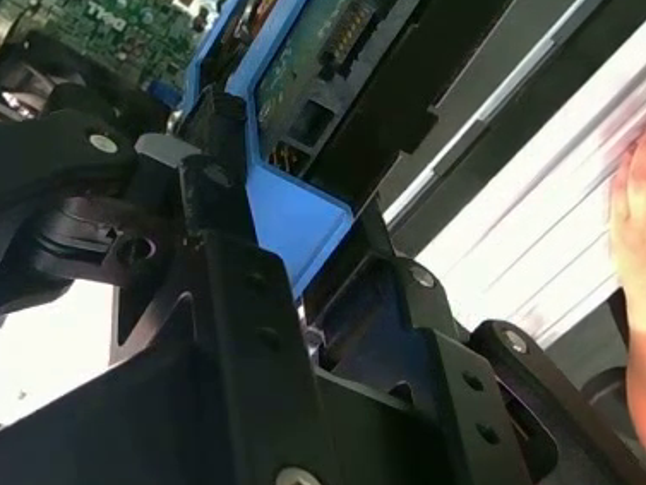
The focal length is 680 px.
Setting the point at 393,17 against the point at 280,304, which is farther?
the point at 393,17

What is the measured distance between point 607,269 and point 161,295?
564mm

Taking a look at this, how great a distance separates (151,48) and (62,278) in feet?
1.180

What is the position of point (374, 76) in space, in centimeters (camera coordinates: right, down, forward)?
(0.9, -3.1, 12.6)

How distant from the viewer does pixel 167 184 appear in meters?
0.114

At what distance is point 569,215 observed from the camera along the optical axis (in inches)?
22.27

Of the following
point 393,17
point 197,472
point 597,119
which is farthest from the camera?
point 597,119

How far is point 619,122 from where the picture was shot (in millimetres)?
520

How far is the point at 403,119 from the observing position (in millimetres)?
129

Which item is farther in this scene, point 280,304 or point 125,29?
point 125,29

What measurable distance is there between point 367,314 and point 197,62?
0.428ft

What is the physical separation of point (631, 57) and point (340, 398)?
0.476m

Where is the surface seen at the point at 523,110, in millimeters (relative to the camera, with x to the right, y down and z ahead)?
(87, -58, 307)

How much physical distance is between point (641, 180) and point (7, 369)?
1.819 ft

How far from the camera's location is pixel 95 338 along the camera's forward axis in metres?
0.601

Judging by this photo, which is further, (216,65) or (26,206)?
(216,65)

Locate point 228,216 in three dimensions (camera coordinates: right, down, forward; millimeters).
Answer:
(-15, -4, 107)

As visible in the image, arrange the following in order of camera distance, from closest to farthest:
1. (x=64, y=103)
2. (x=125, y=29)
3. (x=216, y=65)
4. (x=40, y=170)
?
(x=40, y=170) → (x=216, y=65) → (x=64, y=103) → (x=125, y=29)

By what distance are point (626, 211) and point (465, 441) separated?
0.496m

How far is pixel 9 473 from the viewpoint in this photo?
5.9cm

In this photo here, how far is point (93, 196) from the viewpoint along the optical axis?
0.334 ft

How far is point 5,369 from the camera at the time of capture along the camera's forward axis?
2.010ft

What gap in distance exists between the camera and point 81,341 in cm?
60.0
